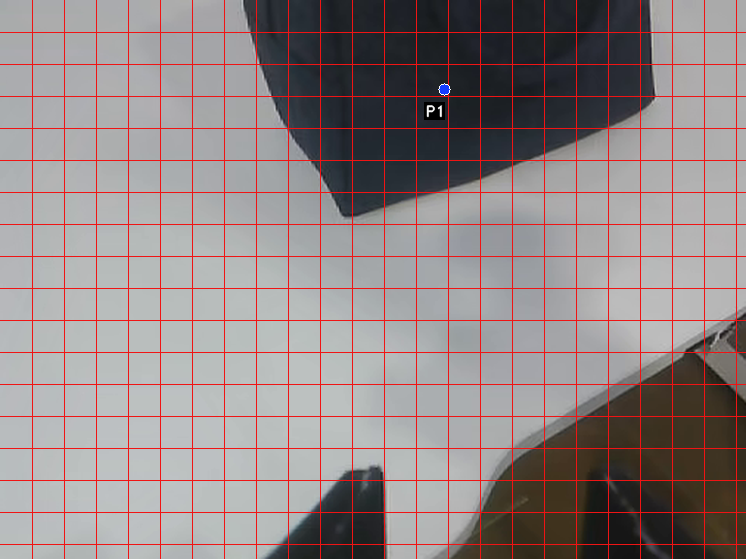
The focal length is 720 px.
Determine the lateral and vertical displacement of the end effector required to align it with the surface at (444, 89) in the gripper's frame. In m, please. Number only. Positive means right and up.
[-0.018, 0.058]
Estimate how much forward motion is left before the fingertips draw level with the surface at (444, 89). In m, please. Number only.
0.280
